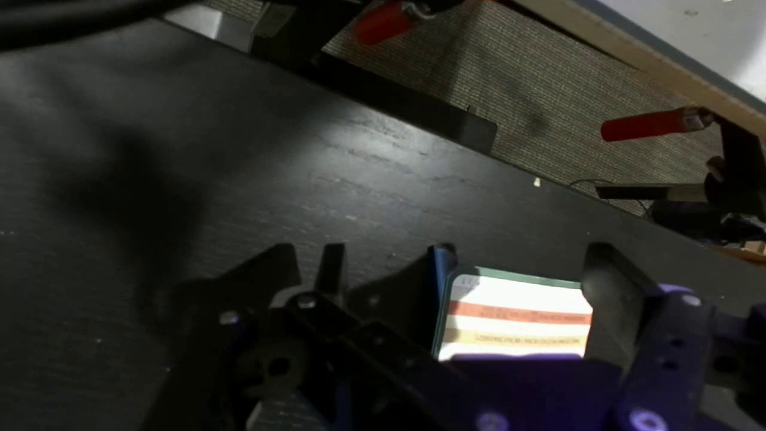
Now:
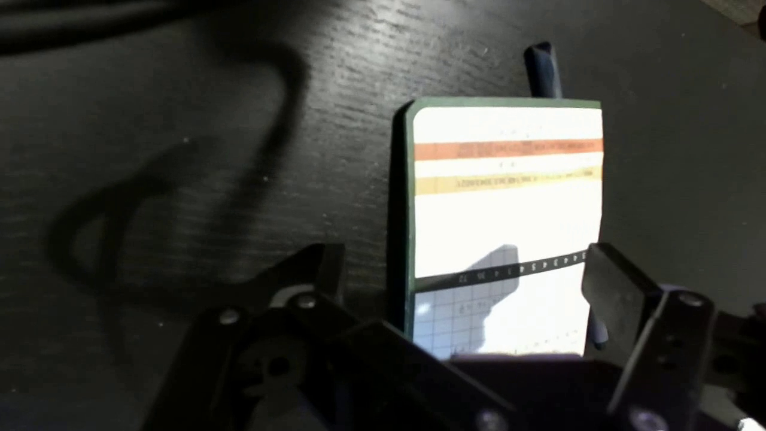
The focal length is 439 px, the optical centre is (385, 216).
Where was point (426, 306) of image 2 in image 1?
out of view
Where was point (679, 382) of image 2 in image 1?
on the gripper
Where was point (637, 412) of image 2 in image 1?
on the gripper
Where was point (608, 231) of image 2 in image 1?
hidden
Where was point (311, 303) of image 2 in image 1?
on the gripper
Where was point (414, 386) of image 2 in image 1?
on the gripper
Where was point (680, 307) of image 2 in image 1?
on the gripper
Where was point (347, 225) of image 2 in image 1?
hidden
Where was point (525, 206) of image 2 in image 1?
hidden
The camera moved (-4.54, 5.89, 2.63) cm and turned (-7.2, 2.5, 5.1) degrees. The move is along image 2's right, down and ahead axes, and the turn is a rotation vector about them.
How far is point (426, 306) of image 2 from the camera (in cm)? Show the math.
Same point in image 1: out of view, so can't triangulate
Estimated depth ≈ 17.9 cm
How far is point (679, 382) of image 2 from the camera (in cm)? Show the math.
Same point in image 1: it moves with the camera, so can't triangulate
Estimated depth ≈ 7.9 cm
